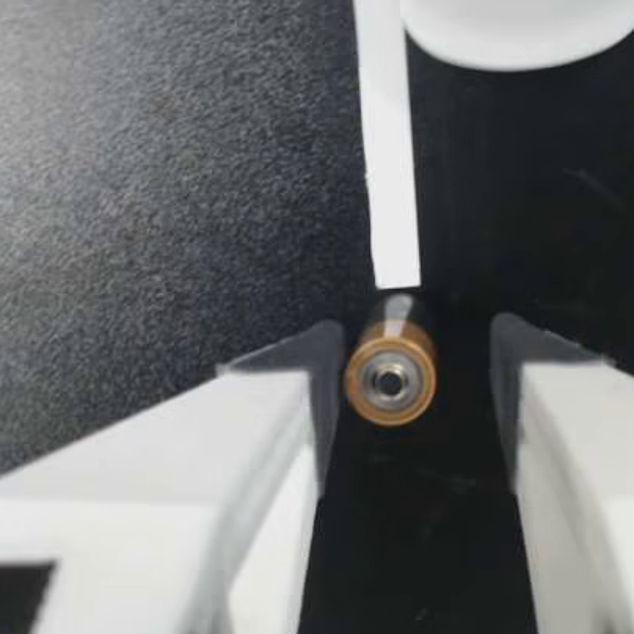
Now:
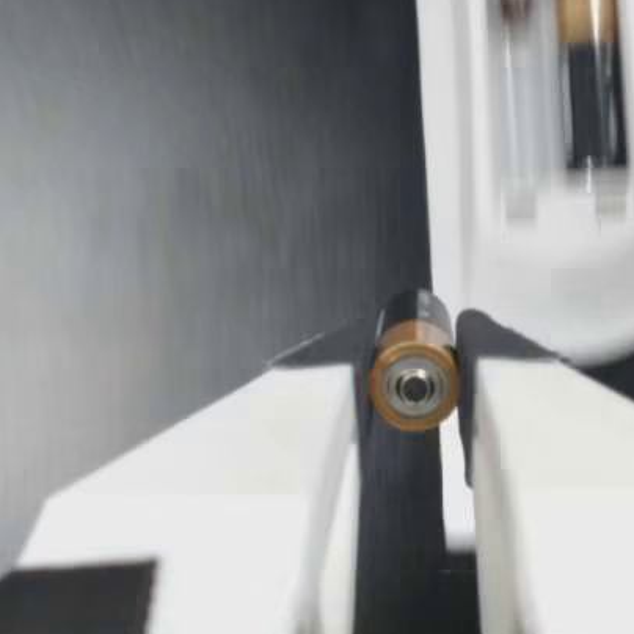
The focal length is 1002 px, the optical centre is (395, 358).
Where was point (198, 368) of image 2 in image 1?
[56, 95]
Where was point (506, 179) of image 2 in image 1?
out of view
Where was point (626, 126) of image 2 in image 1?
out of view
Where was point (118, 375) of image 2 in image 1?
out of view
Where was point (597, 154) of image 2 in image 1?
out of view
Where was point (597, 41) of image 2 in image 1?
out of view
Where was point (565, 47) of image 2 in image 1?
out of view
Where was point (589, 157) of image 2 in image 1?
out of view
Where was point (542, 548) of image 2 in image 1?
on the gripper
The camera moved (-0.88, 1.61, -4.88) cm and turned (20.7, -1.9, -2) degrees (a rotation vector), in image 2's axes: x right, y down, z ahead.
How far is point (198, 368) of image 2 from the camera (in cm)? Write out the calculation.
Match in image 1: (56, 95)
Lens distortion: small
Corrected for the turn = (56, 95) rotated by (-20.7, 1.9, 2) degrees = (105, 453)
Shift in x = 105 - 198 = -93 px
Pixels from centre = 105 - 395 = -290 px
Depth = (focal length * move right - pixels from centre * move ahead) / shift = (1002 * (-0.88) - (-290) * (-4.88)) / (-93) = (-881.76 - 1415.2) / (-93) = -2296.96 / (-93) = 24.7 cm
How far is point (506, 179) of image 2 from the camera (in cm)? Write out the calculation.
Match in image 1: out of view, so can't triangulate
Depth ~ 22.7 cm
